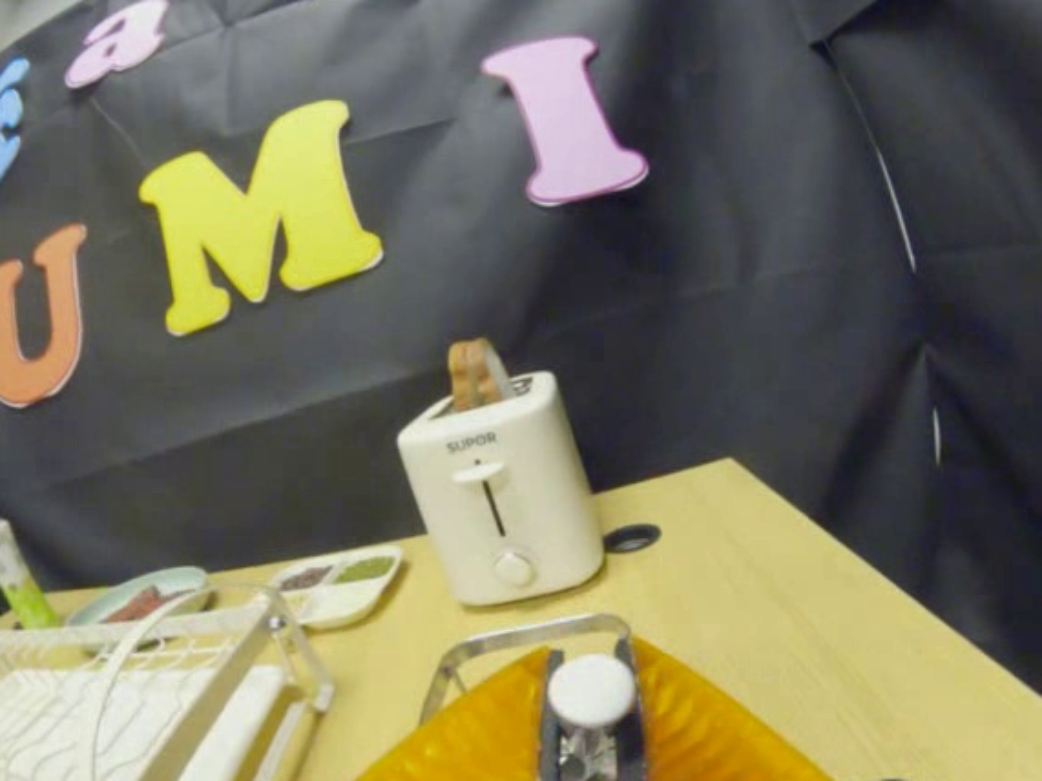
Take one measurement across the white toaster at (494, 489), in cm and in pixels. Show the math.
Actual size ~ 12.2 cm
Endpoints: (421, 513), (581, 462)
Size in the image = sqrt((581 - 421)**2 + (513 - 462)**2) = 168 px
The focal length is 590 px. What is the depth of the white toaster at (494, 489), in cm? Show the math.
Distance from the camera = focal length * actual size / size in the image = 590 * 12.2 / 168 = 42.8 cm
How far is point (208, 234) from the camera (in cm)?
64.5
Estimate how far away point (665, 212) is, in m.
0.71
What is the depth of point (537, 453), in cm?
39.4
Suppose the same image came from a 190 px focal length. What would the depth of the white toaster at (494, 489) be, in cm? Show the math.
Distance from the camera = focal length * actual size / size in the image = 190 * 12.2 / 168 = 13.8 cm
